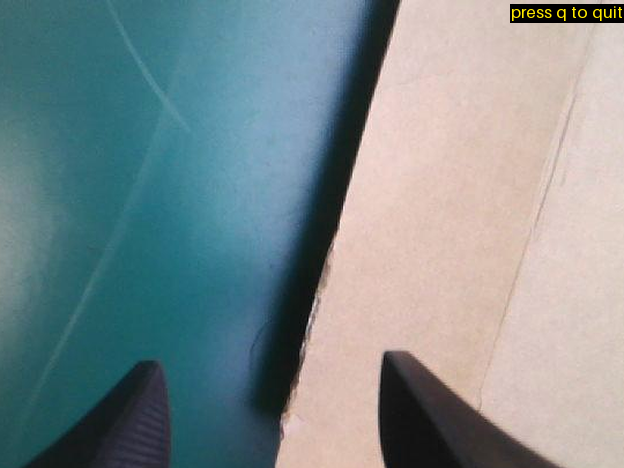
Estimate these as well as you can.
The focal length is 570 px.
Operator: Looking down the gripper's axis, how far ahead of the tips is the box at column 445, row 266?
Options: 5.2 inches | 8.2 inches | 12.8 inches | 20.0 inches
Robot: 5.2 inches
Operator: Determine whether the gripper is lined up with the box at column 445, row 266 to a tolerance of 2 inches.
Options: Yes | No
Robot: No
